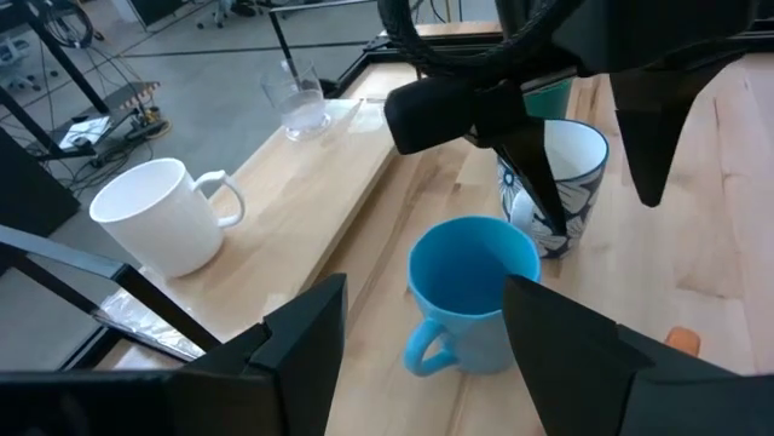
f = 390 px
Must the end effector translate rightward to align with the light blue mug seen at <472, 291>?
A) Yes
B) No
A)

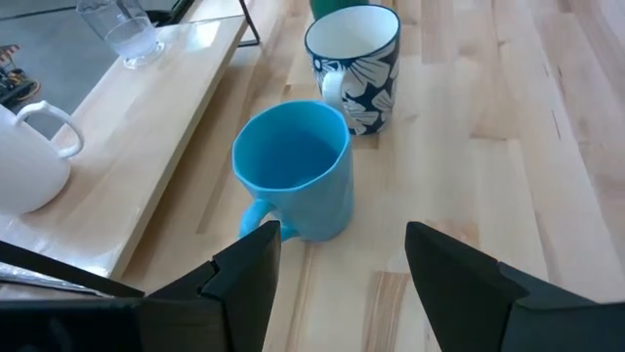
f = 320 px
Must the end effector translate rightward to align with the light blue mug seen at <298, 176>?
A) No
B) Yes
A)

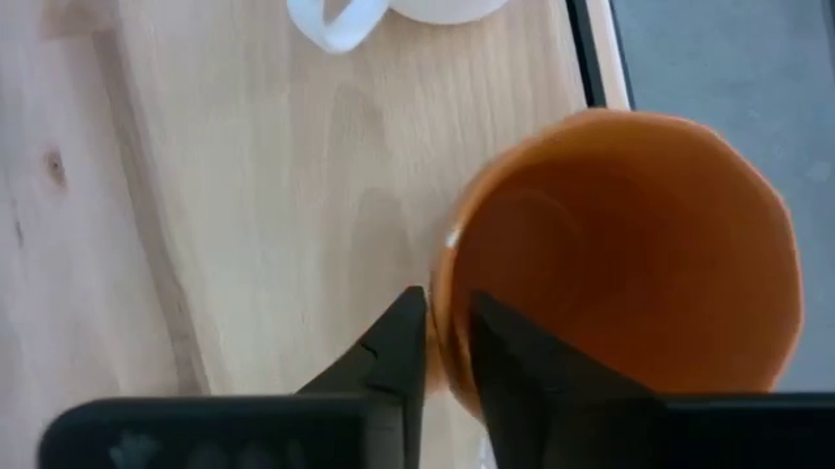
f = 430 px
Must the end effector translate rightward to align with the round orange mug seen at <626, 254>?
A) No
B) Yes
B)

